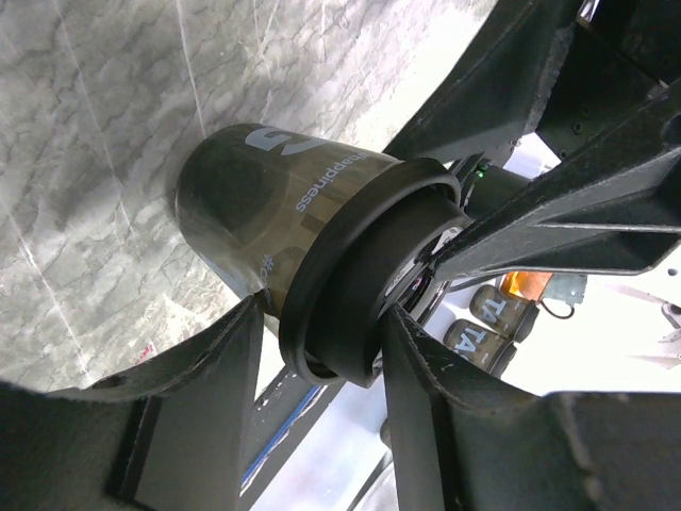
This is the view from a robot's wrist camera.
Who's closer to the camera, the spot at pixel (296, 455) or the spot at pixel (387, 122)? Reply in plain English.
Out of the spot at pixel (296, 455) and the spot at pixel (387, 122), closest to the camera is the spot at pixel (387, 122).
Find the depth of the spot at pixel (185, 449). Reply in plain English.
The distance between the camera and the spot at pixel (185, 449) comes out to 7.4 centimeters.
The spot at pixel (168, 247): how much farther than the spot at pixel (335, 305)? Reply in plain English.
Depth-wise, the spot at pixel (168, 247) exceeds the spot at pixel (335, 305) by 6.3 centimeters.
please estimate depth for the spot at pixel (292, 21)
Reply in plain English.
From the viewpoint of this photo, the spot at pixel (292, 21) is 18.5 centimeters away.
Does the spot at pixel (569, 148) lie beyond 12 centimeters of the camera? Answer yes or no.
yes
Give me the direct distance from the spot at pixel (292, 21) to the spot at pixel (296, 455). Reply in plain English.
The distance separating the spot at pixel (292, 21) and the spot at pixel (296, 455) is roughly 39.8 centimeters.
